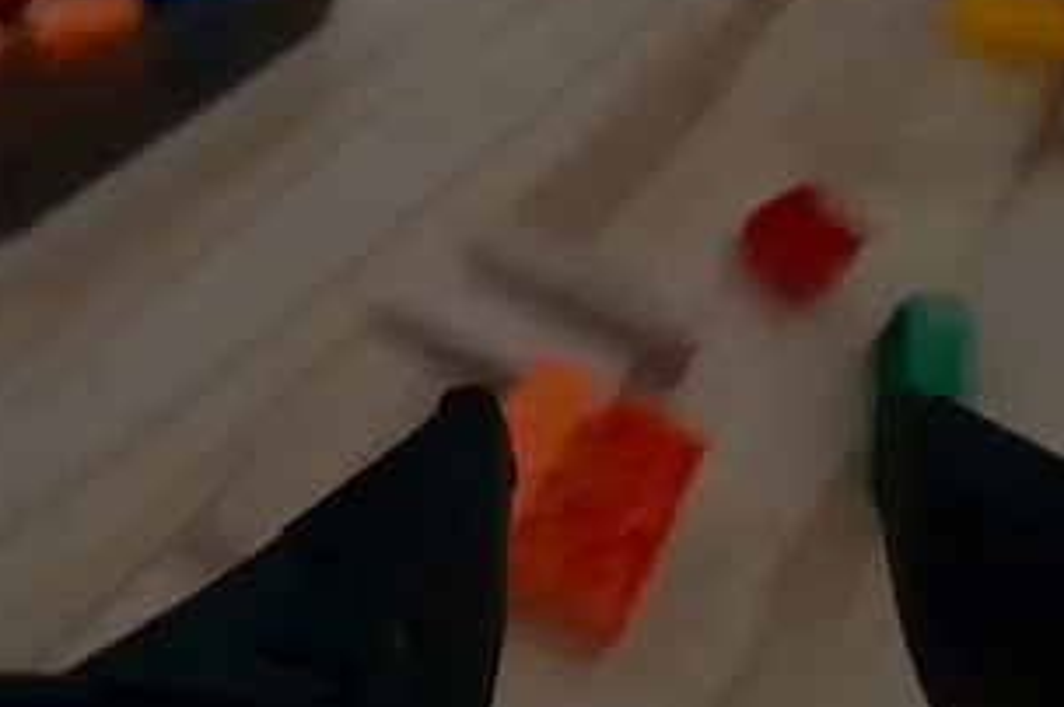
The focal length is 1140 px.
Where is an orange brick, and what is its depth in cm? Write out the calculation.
Pixel: (596, 526)
Edges: (548, 618), (662, 413)
Span in pixels = √((662 - 548)² + (618 - 413)²) = 235 px
Real span ≈ 6.5 cm
Depth = focal length × real span / span in pixels = 1140 × 6.5 / 235 = 31.5 cm
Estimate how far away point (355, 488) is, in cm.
8.1
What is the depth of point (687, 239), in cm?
40.8
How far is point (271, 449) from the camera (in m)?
0.315
